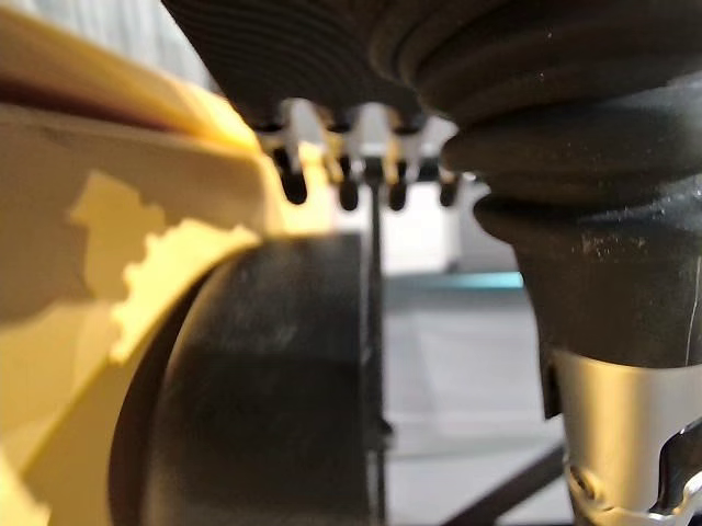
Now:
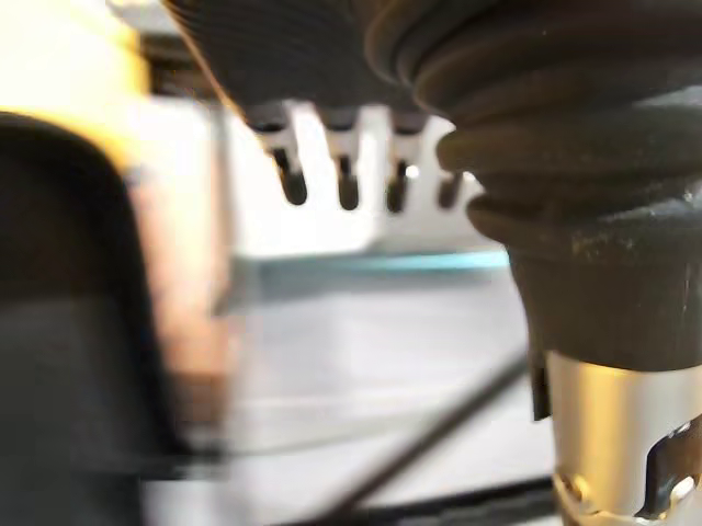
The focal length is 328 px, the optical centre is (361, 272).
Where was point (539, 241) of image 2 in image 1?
on the gripper
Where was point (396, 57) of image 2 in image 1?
on the gripper
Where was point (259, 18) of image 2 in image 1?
on the gripper
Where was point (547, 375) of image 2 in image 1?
on the gripper
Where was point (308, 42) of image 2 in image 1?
on the gripper
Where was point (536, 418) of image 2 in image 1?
on the gripper
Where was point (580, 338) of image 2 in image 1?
on the gripper
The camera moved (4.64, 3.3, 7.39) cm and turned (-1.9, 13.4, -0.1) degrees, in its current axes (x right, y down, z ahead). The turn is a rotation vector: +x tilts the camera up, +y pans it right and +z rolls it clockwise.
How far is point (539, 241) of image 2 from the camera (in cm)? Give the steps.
Same point in image 1: it moves with the camera, so can't triangulate
Estimated depth ≈ 6.1 cm
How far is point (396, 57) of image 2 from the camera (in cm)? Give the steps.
Same point in image 1: it moves with the camera, so can't triangulate
Estimated depth ≈ 6.7 cm
